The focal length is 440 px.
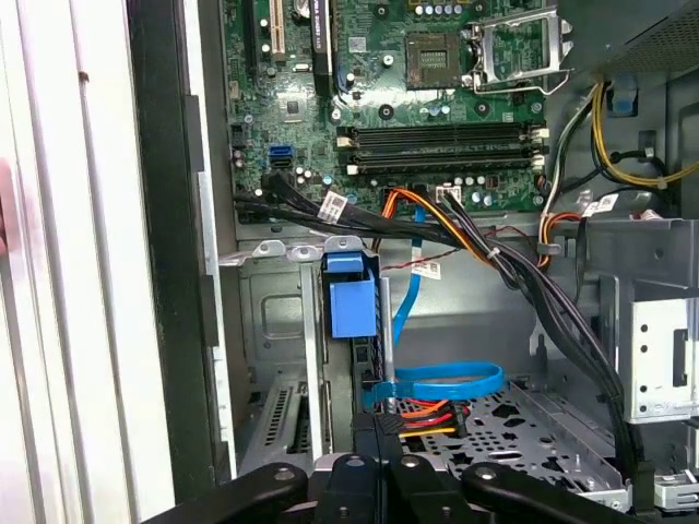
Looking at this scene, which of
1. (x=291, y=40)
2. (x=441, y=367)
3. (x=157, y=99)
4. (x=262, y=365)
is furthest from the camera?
(x=262, y=365)

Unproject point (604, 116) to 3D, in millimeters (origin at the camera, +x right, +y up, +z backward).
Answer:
(210, 123, -350)

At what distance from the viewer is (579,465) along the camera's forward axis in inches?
9.75

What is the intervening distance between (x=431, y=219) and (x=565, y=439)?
0.545 ft

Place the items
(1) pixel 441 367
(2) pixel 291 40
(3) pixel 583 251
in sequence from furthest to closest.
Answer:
1. (2) pixel 291 40
2. (3) pixel 583 251
3. (1) pixel 441 367

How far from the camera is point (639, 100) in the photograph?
35.0 centimetres

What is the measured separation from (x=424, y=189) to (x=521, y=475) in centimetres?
22.7

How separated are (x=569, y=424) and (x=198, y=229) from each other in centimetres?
27.8

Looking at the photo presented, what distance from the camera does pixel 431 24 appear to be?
329 mm

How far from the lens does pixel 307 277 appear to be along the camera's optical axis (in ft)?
0.670

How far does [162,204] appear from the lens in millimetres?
179

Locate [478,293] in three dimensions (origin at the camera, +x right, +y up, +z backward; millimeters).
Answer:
(112, -22, -368)

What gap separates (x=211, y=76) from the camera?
11.15 inches

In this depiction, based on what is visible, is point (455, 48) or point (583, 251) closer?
point (583, 251)

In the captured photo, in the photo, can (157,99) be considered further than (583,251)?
No

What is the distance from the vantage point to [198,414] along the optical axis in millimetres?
188

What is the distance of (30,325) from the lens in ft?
1.166

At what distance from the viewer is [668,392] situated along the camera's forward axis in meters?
0.209

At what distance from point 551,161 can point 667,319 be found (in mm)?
181

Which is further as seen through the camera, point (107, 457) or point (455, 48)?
point (107, 457)

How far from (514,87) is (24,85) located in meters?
0.384

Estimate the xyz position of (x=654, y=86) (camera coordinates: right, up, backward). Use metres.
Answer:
(0.250, 0.146, -0.348)

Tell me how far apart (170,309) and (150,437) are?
24.3cm
